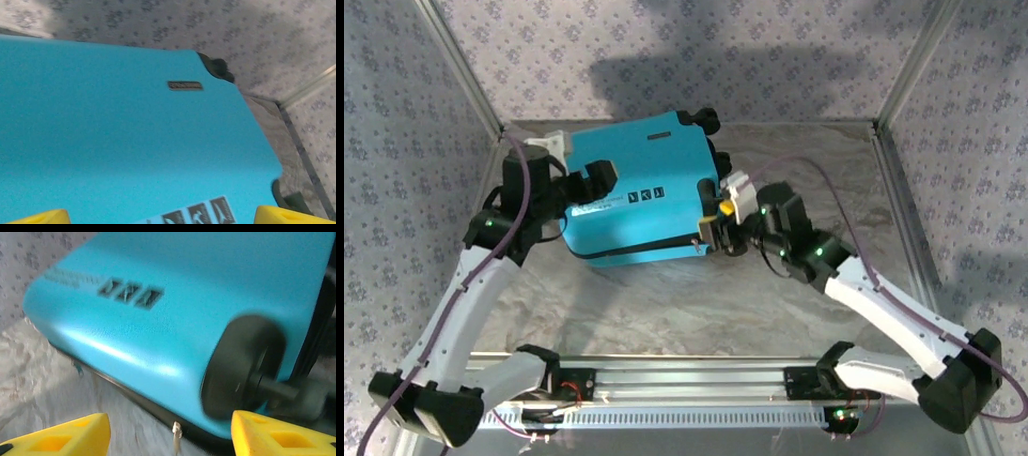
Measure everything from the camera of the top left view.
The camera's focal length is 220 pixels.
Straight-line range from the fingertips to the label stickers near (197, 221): 12.5 centimeters.
